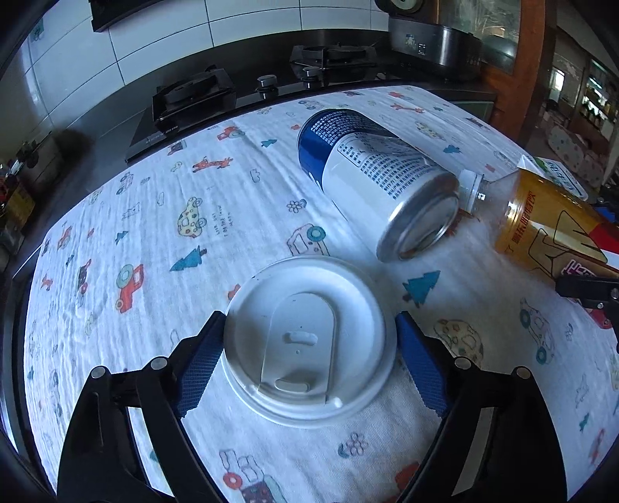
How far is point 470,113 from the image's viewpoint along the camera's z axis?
21.07 inches

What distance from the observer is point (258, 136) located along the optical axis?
0.830 ft

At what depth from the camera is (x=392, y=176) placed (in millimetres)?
103

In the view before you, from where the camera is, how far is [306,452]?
0.09 m

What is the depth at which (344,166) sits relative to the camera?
12.1cm

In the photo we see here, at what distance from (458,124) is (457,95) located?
14.48 inches

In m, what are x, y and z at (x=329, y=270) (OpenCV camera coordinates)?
(0.009, 0.009, 0.111)

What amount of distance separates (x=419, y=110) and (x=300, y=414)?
385mm

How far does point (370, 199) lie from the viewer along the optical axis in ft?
0.36

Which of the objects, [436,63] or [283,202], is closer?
[283,202]

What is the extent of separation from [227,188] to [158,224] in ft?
0.24

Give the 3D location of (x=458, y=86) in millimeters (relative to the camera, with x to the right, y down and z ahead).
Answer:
(441, -492, 486)

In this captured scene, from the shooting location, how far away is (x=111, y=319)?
13.1cm

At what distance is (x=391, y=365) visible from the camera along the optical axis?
94mm

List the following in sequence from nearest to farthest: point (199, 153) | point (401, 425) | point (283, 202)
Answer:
1. point (401, 425)
2. point (283, 202)
3. point (199, 153)

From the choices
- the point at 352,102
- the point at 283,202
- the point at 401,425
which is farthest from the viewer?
the point at 352,102

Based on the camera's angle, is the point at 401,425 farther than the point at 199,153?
No

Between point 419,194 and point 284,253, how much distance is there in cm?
9.0

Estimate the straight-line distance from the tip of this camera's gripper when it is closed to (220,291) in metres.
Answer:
0.06

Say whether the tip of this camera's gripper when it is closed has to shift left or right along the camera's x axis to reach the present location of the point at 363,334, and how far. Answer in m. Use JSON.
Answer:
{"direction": "right", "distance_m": 0.023}

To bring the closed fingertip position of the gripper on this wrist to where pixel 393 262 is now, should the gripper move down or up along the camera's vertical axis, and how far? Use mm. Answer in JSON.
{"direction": "up", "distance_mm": 27}

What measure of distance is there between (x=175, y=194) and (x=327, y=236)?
161 millimetres

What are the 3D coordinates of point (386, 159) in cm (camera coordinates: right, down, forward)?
(3.7, -4.4, 10.8)

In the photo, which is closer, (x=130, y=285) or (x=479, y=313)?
(x=479, y=313)

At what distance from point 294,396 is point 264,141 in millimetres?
245

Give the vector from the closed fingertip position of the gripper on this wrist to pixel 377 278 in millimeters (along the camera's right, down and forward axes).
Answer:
(40, -18, 7)

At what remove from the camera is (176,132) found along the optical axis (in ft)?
1.09
